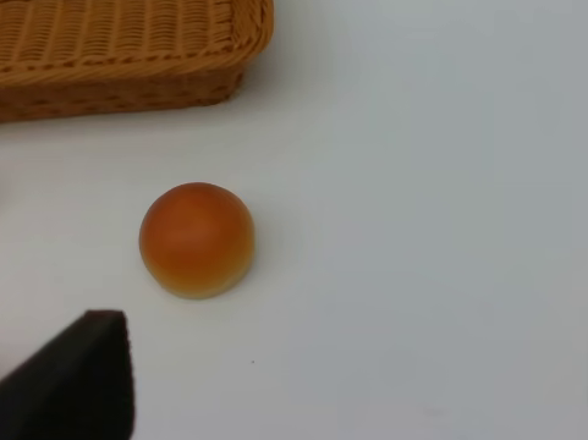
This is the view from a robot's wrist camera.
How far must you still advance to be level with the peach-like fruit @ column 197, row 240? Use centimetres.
Around 26.4 cm forward.
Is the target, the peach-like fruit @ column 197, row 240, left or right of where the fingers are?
Left!
